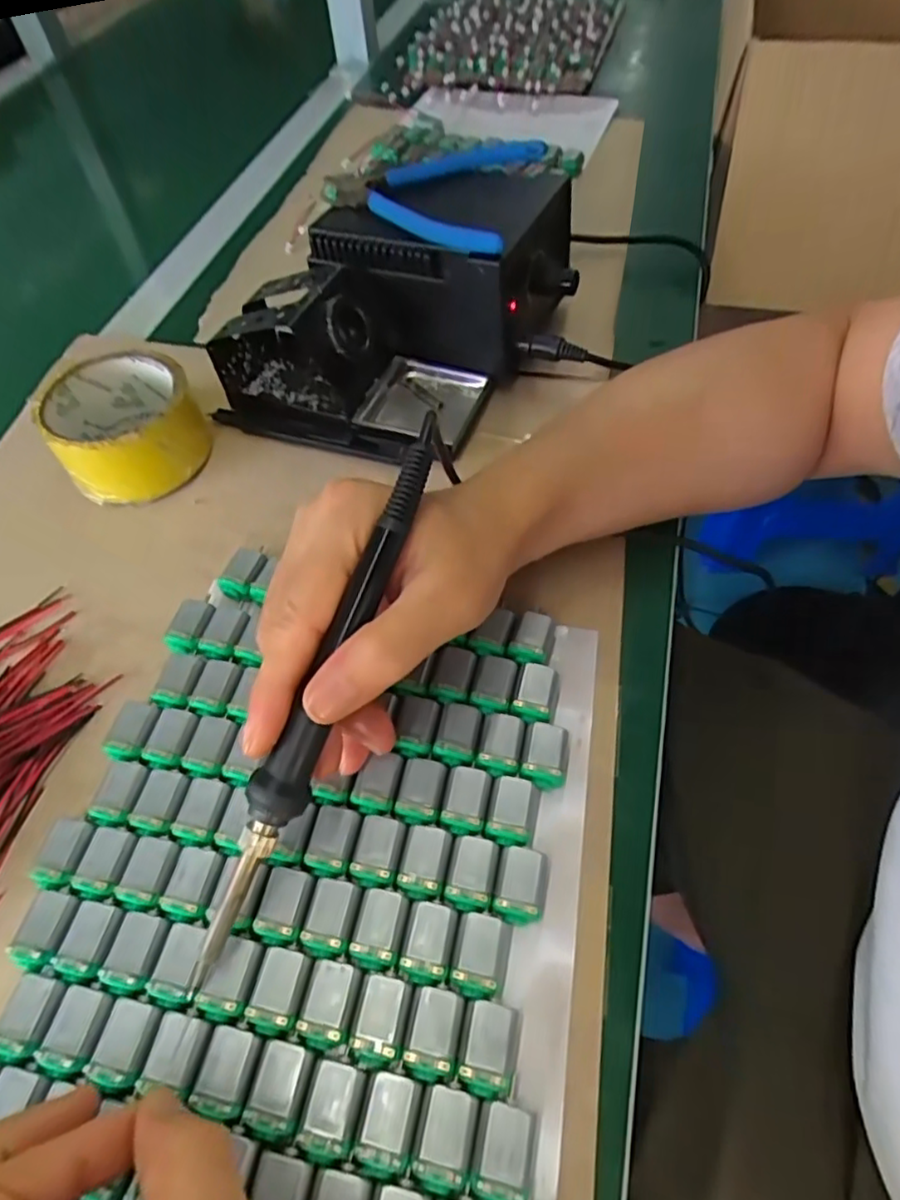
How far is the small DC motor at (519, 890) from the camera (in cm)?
25.3
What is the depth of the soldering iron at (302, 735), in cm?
22.7
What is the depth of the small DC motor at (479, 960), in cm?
24.0
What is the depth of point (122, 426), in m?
0.363
